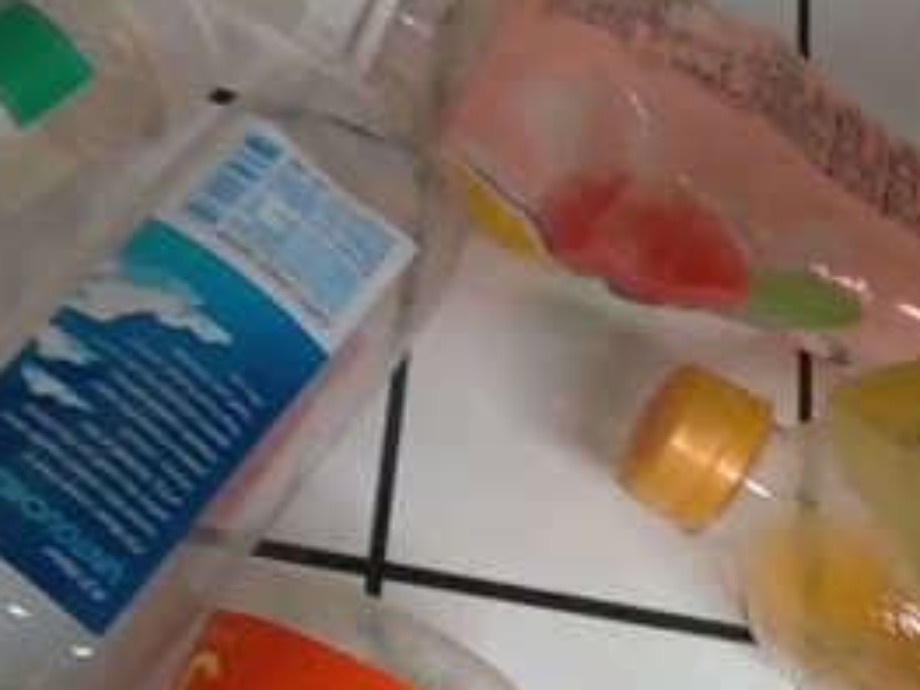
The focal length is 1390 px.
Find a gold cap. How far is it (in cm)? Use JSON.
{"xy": [697, 439], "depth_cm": 26.9}
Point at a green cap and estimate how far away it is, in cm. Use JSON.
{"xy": [29, 61], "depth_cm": 24.9}
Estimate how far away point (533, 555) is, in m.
0.297
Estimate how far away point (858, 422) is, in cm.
17.7
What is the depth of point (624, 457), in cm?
28.7
